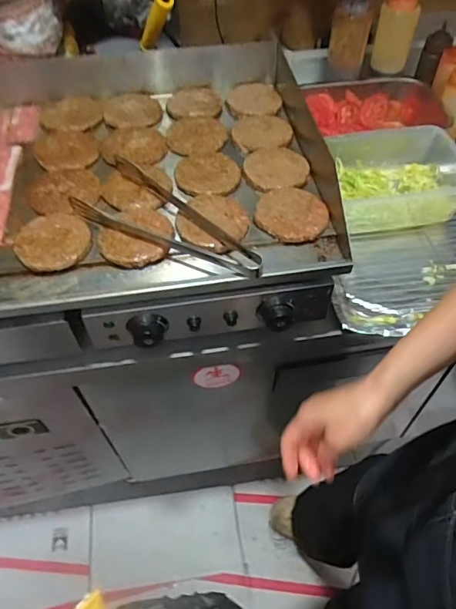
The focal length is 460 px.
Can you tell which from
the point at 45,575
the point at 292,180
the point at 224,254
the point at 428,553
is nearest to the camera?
the point at 428,553

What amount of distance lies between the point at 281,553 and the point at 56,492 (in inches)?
23.19

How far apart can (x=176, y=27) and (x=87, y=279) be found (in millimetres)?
767

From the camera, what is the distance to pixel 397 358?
43.1 cm

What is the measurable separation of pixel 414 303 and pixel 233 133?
40.2 cm

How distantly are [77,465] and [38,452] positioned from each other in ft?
0.413

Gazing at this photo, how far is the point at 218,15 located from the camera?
3.350 feet

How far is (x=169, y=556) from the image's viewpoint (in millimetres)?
1200

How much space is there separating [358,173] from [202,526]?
96.2 centimetres

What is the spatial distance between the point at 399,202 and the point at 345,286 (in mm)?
179

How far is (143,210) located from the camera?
2.083ft

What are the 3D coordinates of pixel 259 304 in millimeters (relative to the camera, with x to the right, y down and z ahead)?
(44, 1, 635)

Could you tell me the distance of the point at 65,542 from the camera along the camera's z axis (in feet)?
3.876

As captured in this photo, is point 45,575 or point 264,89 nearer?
point 264,89

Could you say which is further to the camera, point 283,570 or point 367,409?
point 283,570

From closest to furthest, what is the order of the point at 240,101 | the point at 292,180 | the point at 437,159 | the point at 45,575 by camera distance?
the point at 292,180 → the point at 240,101 → the point at 437,159 → the point at 45,575

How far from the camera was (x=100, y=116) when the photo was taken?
774mm

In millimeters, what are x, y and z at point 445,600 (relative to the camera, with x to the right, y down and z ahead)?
(175, 237, 372)

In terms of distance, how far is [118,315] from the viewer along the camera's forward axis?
602mm

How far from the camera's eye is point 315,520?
93.0 cm

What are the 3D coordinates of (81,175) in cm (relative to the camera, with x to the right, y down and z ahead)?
(-21.7, -19.1, 68.5)

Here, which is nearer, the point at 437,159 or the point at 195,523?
the point at 437,159

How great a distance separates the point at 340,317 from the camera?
722mm
